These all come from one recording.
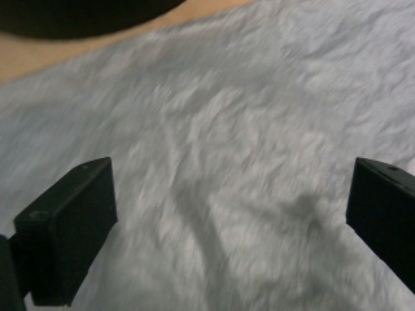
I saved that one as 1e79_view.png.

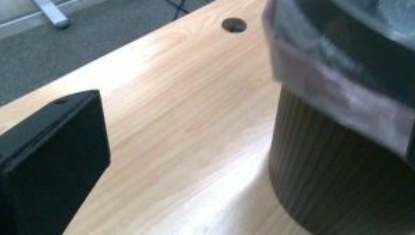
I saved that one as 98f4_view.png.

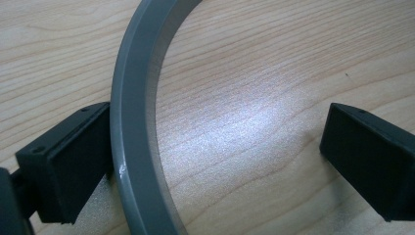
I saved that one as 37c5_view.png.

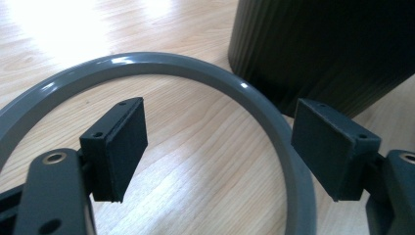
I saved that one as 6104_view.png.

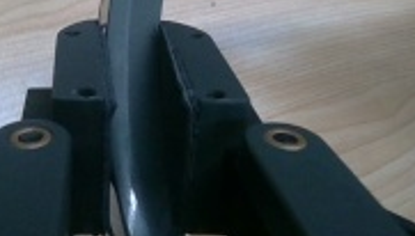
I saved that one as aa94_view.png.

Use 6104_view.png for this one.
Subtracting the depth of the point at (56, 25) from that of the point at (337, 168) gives -0.191 meters.
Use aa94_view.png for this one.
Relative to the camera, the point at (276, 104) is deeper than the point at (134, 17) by 0.160 meters.
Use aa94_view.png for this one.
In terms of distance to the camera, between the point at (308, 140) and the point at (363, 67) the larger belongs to the point at (363, 67).
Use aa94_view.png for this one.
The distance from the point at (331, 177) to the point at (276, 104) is 0.192 meters.
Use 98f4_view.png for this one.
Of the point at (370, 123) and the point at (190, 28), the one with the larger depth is the point at (190, 28).
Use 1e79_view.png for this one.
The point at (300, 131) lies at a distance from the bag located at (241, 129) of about 0.027 meters.
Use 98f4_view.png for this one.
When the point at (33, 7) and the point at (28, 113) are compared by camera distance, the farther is the point at (33, 7).
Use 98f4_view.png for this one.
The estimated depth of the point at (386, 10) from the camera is 0.281 meters.
